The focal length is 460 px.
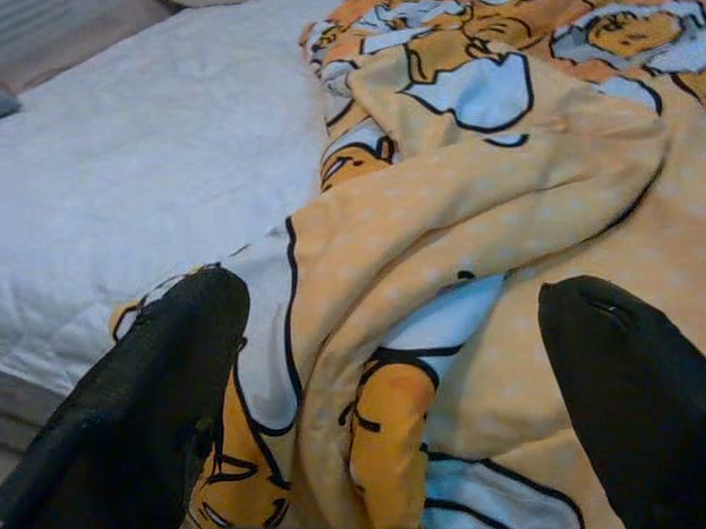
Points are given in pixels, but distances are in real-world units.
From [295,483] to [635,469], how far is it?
0.894 feet

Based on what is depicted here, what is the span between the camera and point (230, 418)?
12.03 inches

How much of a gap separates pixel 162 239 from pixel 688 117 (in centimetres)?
49.3

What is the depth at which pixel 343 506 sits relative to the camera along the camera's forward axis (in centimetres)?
29.9

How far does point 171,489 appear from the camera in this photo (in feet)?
0.227

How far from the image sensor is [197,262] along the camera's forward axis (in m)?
0.425

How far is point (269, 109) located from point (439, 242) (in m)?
0.447

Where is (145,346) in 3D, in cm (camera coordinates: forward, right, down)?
(6.8, -3.1, 1.2)

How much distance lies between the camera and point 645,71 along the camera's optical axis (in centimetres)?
45.5

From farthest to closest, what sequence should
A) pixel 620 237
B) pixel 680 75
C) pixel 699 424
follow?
pixel 680 75, pixel 620 237, pixel 699 424

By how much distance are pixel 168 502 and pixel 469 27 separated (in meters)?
0.767

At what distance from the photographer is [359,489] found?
279 mm

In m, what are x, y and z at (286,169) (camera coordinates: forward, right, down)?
(0.508, -0.073, -0.105)

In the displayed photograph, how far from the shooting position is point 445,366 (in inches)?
10.54

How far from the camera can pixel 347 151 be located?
15.88 inches

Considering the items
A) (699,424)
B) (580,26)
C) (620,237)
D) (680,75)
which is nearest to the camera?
(699,424)

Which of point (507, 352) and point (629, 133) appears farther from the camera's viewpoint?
point (629, 133)

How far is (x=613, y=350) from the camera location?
0.250 ft

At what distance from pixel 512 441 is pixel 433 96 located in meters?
0.296

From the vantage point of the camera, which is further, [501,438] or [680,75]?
[680,75]

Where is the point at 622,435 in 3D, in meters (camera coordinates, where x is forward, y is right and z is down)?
(0.074, 0.044, 0.028)

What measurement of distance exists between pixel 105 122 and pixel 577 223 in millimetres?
761

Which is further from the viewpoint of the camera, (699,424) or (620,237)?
(620,237)
